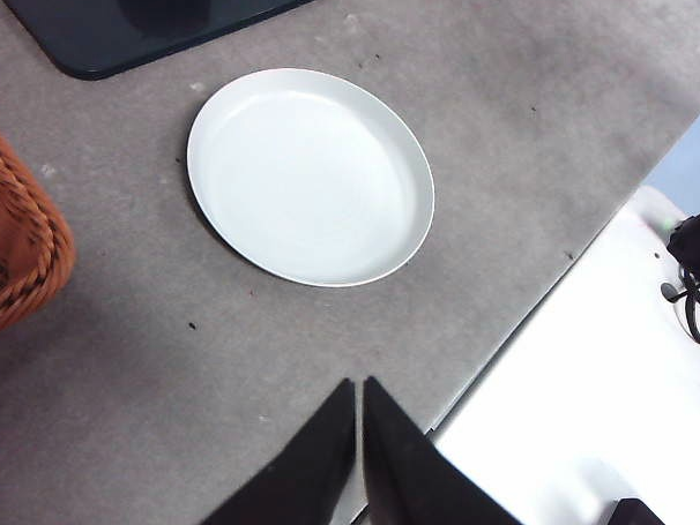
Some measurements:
Query: Can you tell if the spot at pixel <117, 509> is closer to the camera than the spot at pixel <335, 294>? True or false?
Result: True.
Query: Estimate how far from the lens the spot at pixel <135, 355> is.
Result: Depth: 31.3 cm.
Query: Compute the norm of the vector from the spot at pixel <135, 355> to the spot at pixel <335, 294>.
Result: My estimate is 13.4 cm.
Query: Estimate depth: the spot at pixel <116, 216>.
Result: Close to 34.3 cm.
Query: Tell me how far into the scene the spot at pixel <686, 514> sits, measured from the camera.
Result: Its depth is about 39.3 cm.
